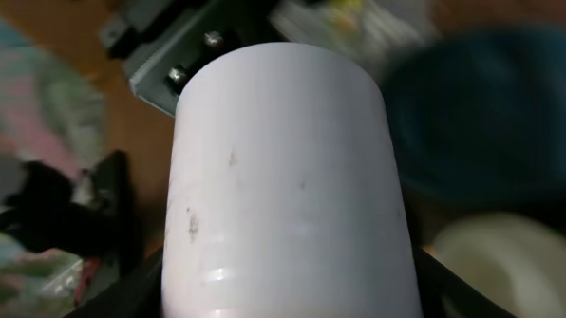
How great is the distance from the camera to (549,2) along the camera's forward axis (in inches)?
13.55

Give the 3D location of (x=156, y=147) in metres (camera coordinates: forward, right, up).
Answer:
(0.570, -0.235, 0.021)

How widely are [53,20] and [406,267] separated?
961 mm

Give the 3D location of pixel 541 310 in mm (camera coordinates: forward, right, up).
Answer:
(157, 132, -78)

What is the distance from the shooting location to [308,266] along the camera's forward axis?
0.210 feet

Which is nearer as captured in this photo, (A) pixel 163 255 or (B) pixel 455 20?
(A) pixel 163 255

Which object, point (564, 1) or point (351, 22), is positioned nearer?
point (564, 1)

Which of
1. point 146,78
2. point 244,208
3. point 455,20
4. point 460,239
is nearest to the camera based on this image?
point 244,208

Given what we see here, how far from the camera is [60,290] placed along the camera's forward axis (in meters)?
1.694

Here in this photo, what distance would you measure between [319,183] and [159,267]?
45mm

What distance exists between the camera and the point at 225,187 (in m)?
0.072

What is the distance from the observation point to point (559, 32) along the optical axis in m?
0.273

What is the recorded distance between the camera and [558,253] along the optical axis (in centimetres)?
16.4

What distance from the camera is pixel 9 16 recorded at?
0.714 meters

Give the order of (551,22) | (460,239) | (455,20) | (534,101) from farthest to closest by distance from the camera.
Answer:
1. (455,20)
2. (551,22)
3. (534,101)
4. (460,239)

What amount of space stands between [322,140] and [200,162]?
3.1cm

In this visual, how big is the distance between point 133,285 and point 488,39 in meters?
0.380

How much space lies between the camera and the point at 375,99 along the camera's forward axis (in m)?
0.096

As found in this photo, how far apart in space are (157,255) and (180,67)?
79mm

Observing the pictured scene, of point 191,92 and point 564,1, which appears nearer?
point 191,92

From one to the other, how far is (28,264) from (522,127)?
78.21 inches

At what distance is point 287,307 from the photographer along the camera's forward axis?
0.061 m

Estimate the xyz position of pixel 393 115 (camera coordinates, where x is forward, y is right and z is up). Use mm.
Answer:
(338, 121, 48)
